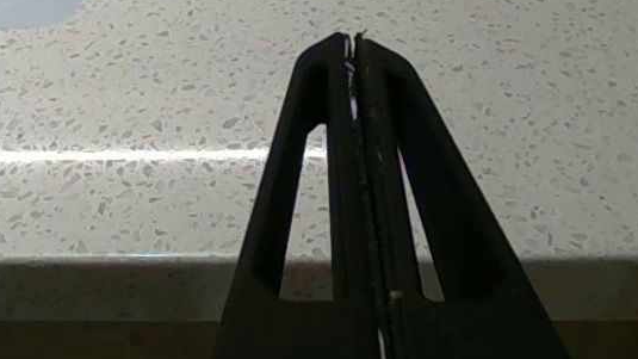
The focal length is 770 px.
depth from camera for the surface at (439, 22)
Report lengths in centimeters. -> 32.0
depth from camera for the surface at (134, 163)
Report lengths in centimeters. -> 27.5
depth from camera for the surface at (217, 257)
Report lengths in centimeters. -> 24.8
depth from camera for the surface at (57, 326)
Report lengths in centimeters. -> 29.0
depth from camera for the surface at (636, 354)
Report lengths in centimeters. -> 29.3
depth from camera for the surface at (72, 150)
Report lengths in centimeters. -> 28.1
